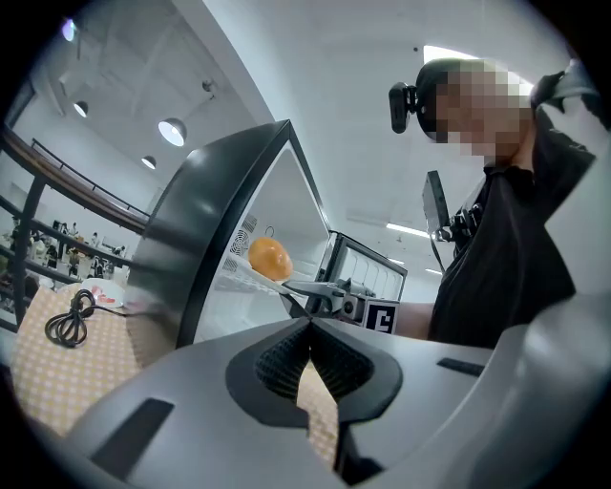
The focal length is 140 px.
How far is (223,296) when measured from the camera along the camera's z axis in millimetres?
394

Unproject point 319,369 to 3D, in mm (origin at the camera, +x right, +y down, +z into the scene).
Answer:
(9, 95, 90)

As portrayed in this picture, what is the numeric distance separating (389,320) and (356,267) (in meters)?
0.36

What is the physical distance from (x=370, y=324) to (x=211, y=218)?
23.3 centimetres

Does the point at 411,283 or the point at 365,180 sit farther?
the point at 411,283

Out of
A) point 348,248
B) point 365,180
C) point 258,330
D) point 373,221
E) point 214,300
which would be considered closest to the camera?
point 258,330

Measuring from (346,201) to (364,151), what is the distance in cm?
159.6

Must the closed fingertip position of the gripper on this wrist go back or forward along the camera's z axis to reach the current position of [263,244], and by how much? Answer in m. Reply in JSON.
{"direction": "forward", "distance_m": 0.130}

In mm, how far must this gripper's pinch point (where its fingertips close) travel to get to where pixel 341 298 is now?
138

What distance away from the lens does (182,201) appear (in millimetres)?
183

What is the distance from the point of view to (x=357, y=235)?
539.3 cm

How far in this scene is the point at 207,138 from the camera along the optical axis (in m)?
1.53

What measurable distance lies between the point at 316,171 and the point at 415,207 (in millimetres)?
2799

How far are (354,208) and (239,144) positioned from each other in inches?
167.68

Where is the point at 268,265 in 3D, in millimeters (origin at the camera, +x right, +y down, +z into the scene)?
(-64, 34, 234)

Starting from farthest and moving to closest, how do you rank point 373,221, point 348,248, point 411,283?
point 411,283 > point 373,221 > point 348,248

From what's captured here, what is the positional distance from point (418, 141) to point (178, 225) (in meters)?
3.07

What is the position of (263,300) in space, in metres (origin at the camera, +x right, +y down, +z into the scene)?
(-0.164, 0.203, 0.502)

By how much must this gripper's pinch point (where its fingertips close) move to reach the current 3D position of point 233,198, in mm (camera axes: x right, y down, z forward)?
(-87, -104, 30)

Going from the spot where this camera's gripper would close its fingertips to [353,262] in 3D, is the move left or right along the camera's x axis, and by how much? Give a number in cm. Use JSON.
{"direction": "right", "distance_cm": 16.3}

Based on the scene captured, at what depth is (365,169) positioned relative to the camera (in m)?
2.74

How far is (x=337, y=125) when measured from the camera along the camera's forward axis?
204.7cm

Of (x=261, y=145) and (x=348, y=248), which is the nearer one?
(x=261, y=145)

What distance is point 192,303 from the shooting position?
4.65 inches

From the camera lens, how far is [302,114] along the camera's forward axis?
1.28 metres

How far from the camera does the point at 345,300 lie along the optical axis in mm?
209
